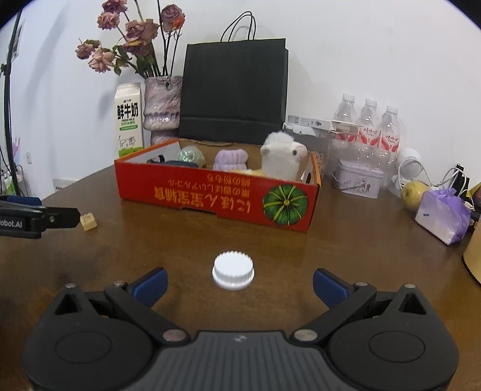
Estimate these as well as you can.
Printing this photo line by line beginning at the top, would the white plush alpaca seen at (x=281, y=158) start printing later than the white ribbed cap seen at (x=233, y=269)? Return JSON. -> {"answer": "no"}
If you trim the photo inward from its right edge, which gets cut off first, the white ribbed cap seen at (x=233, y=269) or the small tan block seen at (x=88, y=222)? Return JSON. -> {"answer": "the white ribbed cap"}
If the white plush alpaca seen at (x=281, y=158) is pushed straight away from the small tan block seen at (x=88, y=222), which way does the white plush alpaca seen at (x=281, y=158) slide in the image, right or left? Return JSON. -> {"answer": "right"}
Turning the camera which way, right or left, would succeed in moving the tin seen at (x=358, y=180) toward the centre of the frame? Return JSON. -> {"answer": "right"}
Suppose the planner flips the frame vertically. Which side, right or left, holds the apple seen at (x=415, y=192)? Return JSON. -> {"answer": "right"}
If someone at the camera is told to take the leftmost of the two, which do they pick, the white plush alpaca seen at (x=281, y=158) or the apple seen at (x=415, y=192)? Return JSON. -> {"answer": "the white plush alpaca"}
